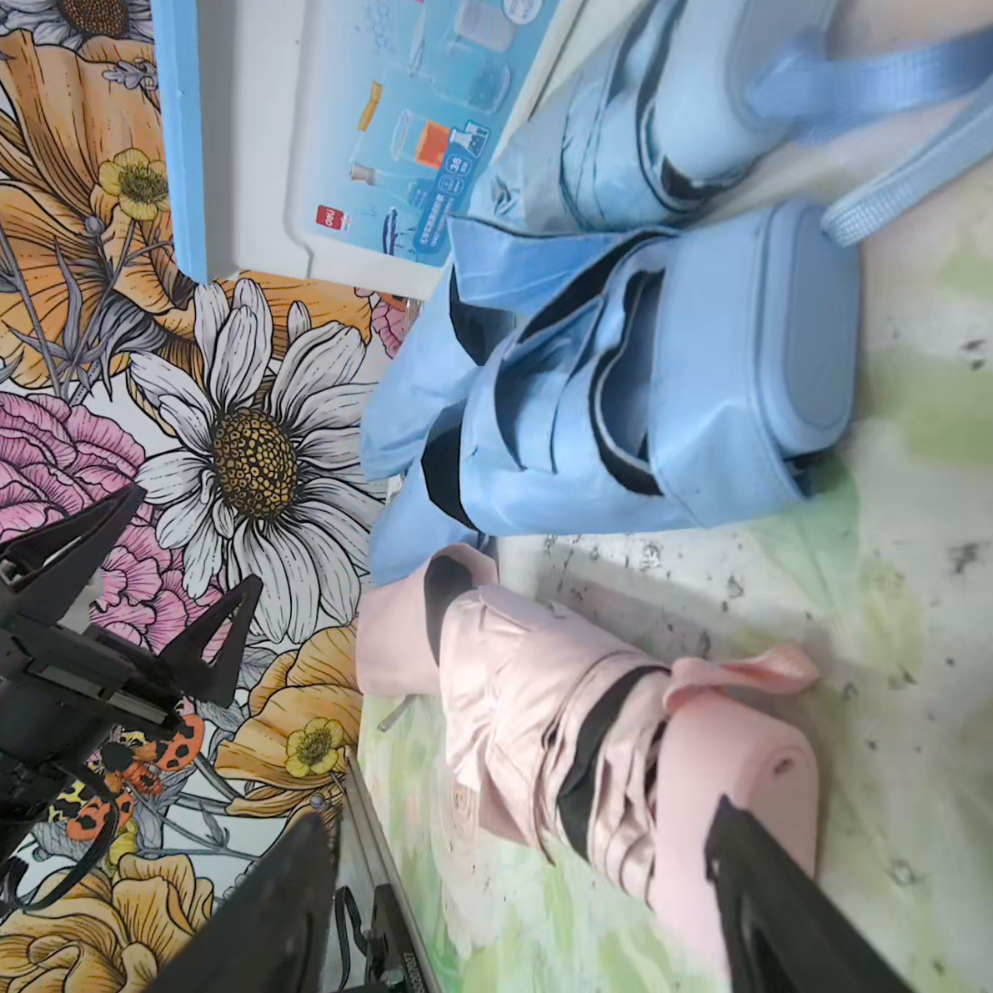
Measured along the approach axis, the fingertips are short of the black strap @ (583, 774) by 3.4 centimetres.
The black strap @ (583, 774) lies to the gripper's right.
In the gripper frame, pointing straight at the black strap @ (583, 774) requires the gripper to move down.
